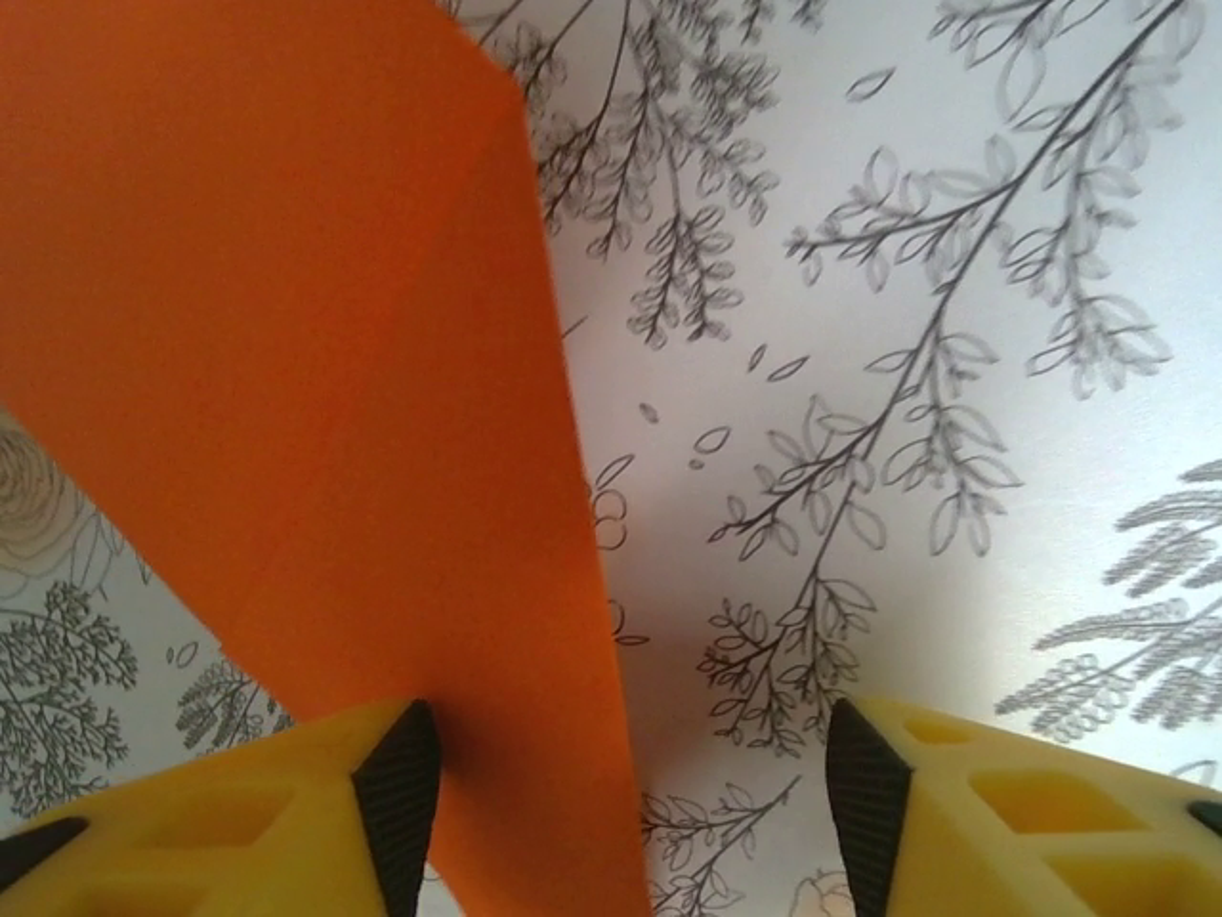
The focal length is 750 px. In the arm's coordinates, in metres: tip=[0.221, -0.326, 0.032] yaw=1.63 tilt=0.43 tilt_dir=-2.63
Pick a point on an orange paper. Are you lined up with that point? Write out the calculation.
Orange paper: pixel (273, 469)
Going straight down, the gripper lands at: (653, 683)
Gap right in the image ≈ -0.057 m
Gap up in the image ≈ 0.032 m
Image right, in the arm's axes = (cos(yaw), sin(yaw)) = (cos(1.63), sin(1.63)) = (-0.059, 0.998)
Image up, in the arm's axes = (-sin(yaw), cos(yaw)) = (-0.998, -0.059)
Move = gap right × image right + gap up × image up = -0.057 × (-0.059, 0.998) + 0.032 × (-0.998, -0.059) = (-0.029, -0.059) m
New position = tip + move = (0.221, -0.326) + (-0.029, -0.059) = (0.192, -0.385) m
Distance to move = √((-0.029)² + (-0.059)²) = 0.066 m
Lined up (within 0.02 m)? 0.066 ≥ 0.02, so no
